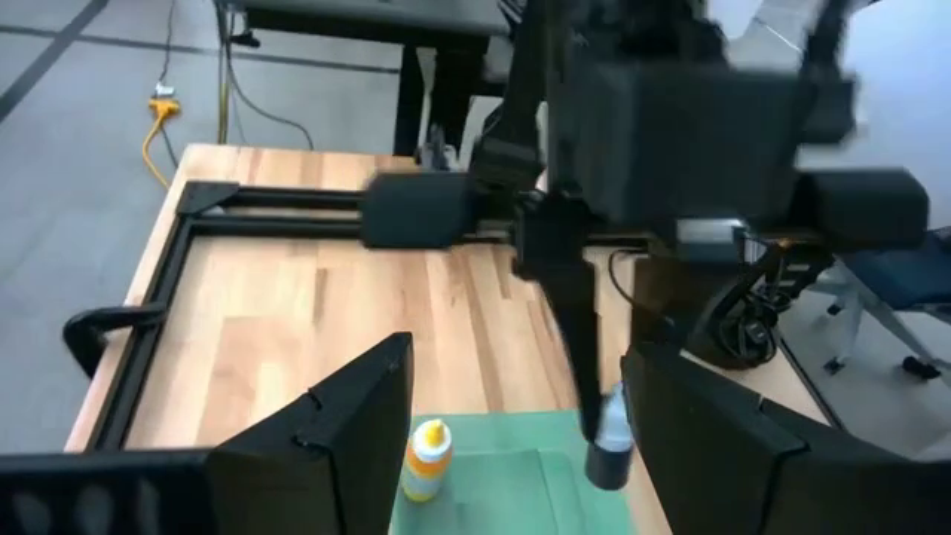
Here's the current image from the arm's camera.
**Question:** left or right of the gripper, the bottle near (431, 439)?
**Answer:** left

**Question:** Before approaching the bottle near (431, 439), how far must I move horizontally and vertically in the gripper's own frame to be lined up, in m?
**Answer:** left: 0.046 meters, down: 0.178 meters

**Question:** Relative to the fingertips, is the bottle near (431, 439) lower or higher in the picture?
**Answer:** lower

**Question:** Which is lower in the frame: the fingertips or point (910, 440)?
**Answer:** point (910, 440)

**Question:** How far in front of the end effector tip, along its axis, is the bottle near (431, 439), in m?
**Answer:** 0.190 meters

